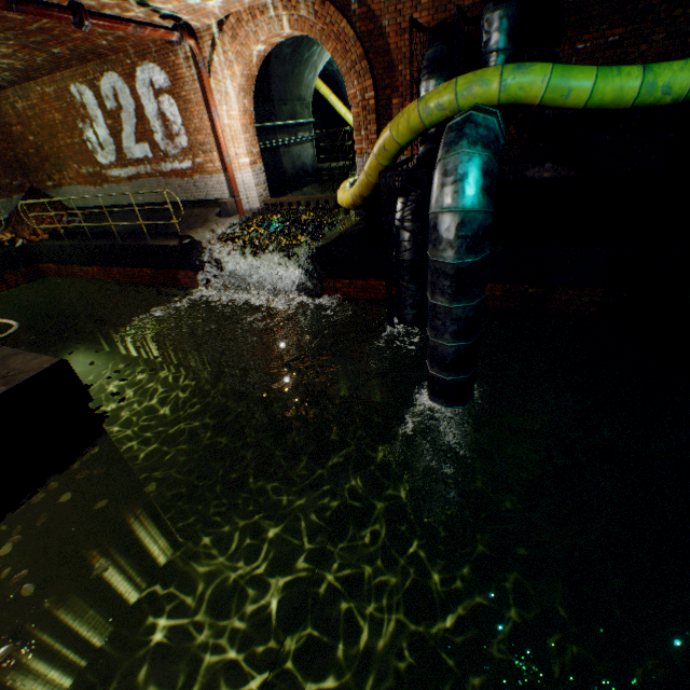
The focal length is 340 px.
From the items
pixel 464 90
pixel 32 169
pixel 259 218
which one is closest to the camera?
pixel 464 90

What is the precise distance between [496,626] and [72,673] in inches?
260

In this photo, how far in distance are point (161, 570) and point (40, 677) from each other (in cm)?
181

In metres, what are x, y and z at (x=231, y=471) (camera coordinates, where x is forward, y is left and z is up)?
(8.95, 2.95, -3.28)

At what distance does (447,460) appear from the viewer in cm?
513

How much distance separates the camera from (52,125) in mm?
11555

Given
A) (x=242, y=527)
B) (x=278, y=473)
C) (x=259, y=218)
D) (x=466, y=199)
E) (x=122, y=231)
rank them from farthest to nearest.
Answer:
(x=122, y=231) > (x=259, y=218) > (x=278, y=473) > (x=242, y=527) > (x=466, y=199)

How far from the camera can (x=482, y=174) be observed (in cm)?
324

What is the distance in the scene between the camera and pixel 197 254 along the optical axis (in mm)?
8906

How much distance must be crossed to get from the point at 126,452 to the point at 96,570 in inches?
302

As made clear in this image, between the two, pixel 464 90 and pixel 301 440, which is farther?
pixel 301 440

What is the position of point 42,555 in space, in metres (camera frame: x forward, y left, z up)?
(4.50, 3.95, -2.75)

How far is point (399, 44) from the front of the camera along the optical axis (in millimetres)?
6898

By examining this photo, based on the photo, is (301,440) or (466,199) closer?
(466,199)

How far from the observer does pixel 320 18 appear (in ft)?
23.2

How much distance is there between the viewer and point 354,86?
760 cm

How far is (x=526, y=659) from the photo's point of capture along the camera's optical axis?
5.49 m

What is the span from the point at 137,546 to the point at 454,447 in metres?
5.46

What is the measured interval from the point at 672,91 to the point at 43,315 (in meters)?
17.1

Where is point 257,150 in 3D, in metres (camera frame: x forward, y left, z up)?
(9.83, 2.50, 5.54)

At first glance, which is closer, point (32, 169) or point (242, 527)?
point (242, 527)

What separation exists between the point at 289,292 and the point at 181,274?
3.36 metres

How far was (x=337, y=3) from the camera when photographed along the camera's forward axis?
6.93 metres
